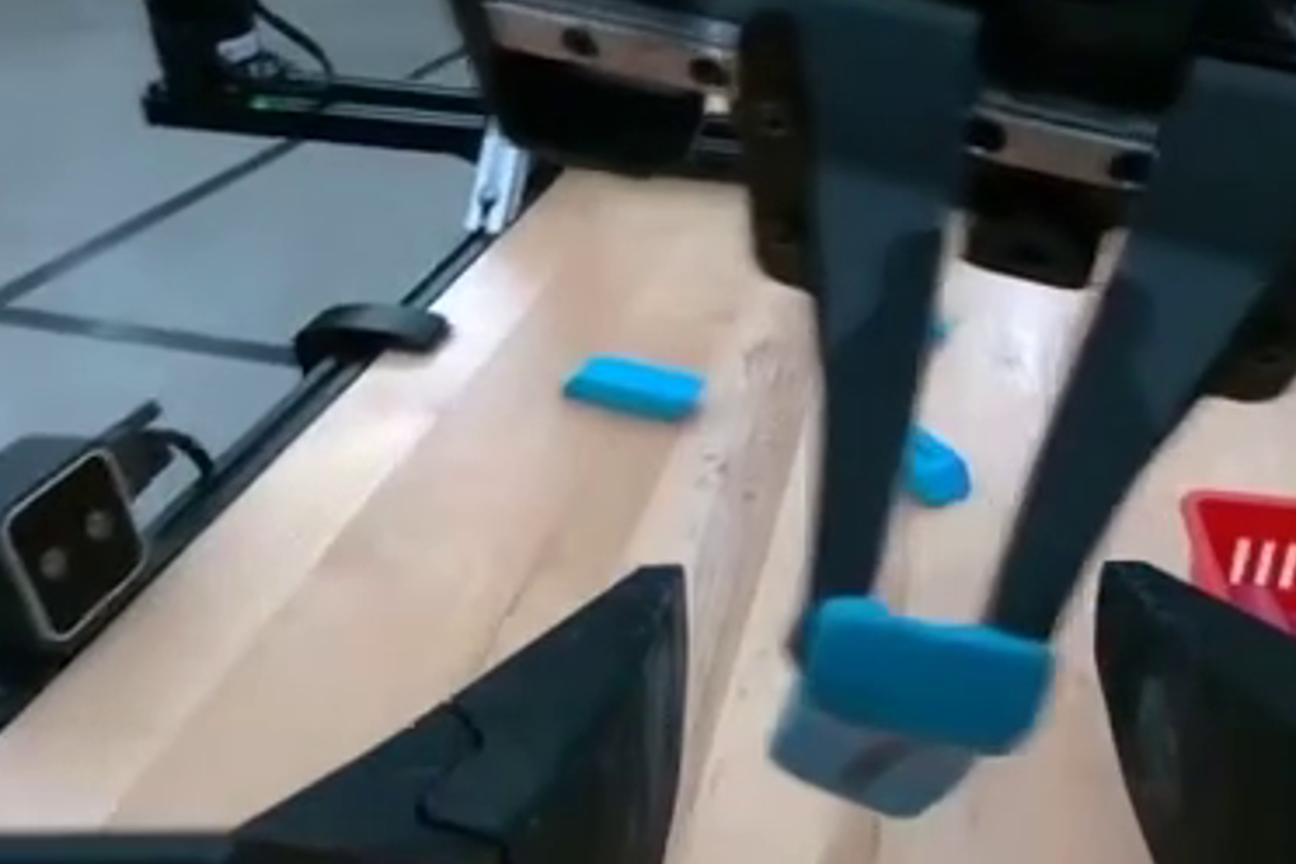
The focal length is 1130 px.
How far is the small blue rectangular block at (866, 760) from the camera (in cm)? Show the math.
Physical span ~ 1.8 cm
Endpoints: (777, 726), (946, 791)
Span in pixels = sqrt((946 - 777)**2 + (791 - 726)**2) = 181 px
Depth = focal length * physical span / span in pixels = 1130 * 1.8 / 181 = 11.2 cm
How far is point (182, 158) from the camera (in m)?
2.837
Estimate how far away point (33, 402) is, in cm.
187.2
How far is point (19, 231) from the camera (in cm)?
243.1
